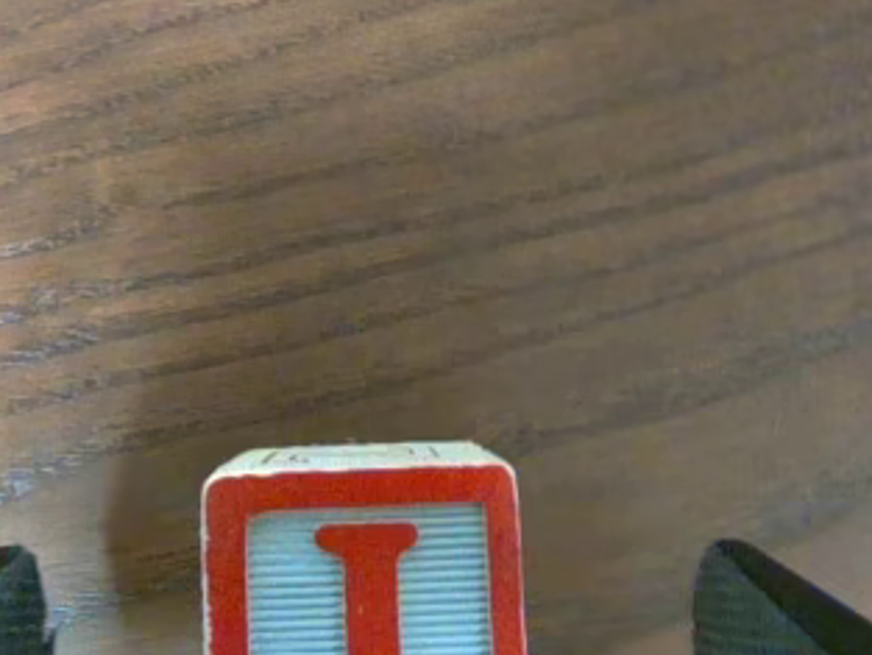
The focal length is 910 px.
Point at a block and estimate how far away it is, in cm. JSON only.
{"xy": [360, 536], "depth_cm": 8.2}
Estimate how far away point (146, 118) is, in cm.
11.9
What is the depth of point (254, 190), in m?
0.12
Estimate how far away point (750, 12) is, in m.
0.12
